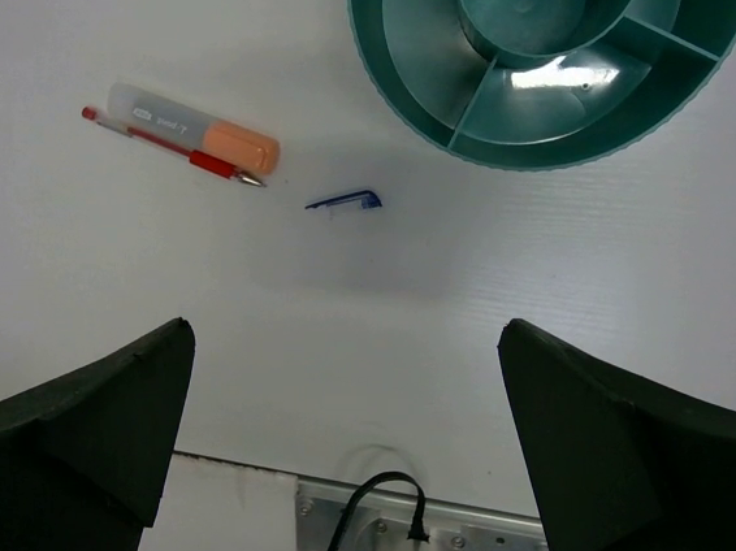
Question: Would you need to add to the orange stub's x-coordinate to reach the centre's x?
Answer: yes

Question: Assuming grippers parked at each side edge of the image and the closer one picks things up, will the left gripper pick up the orange stub?
Answer: yes

